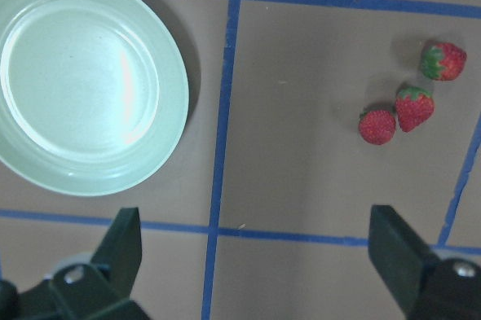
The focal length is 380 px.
**left or right: the strawberry located at (x=443, y=59) position relative to gripper in the image?**
right

**If the gripper moves 100 mm forward, will its fingertips overshoot the plate located at (x=74, y=80)? (yes/no)**
no

**Relative position in the image: is the plate located at (x=74, y=80) right or left of the strawberry located at (x=443, y=59)?**
left

**Assess: does a 350 mm forward motion of the gripper leave the fingertips short of the strawberry located at (x=443, y=59)? (yes/no)**
no

